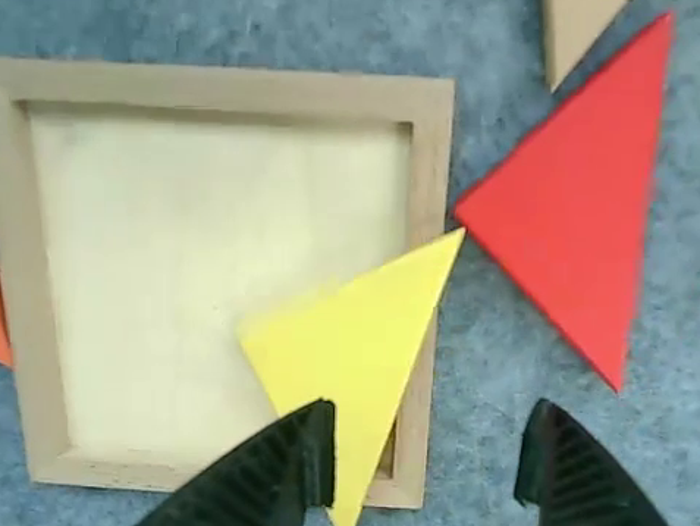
nearest pick (the surface at x=185, y=432, the yellow triangle seen at x=354, y=343) ... The yellow triangle seen at x=354, y=343.
measured distance the yellow triangle seen at x=354, y=343 to the tray seen at x=432, y=163 ... 5.1 centimetres.
depth to the surface at x=691, y=197 ... 17.3 centimetres.
distance from camera to the tray seen at x=432, y=163 ... 17.0 centimetres.
the surface at x=432, y=43 distance to camera ... 17.0 centimetres.
est. distance the surface at x=332, y=276 to the surface at x=62, y=71 ... 8.6 centimetres.
depth of the surface at x=462, y=326 ... 18.8 centimetres.
